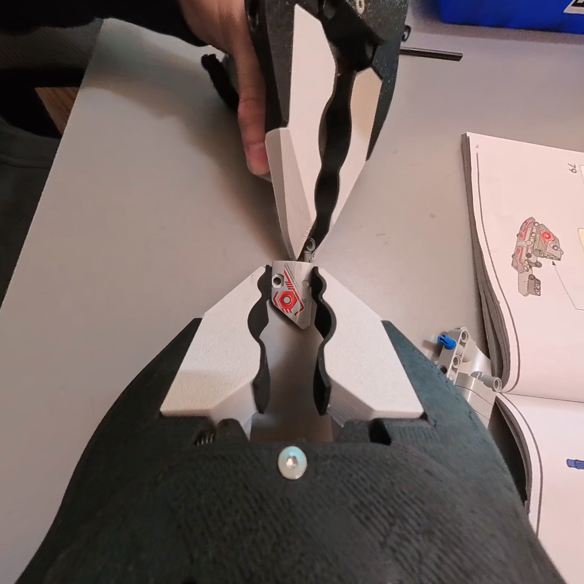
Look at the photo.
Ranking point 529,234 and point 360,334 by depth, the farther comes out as point 529,234.
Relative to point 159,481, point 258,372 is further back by 0.026 meters.
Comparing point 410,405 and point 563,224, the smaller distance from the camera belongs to point 410,405.
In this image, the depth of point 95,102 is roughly 0.180 meters.
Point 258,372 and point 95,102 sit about 0.237 meters from each other.
